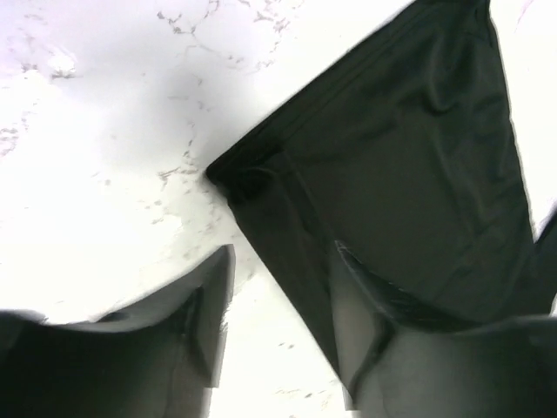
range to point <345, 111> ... 24.4 centimeters
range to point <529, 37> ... 31.9 centimeters
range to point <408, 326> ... 6.5 centimeters
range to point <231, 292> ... 24.6 centimeters
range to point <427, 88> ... 27.4 centimeters
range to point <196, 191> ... 21.3 centimeters
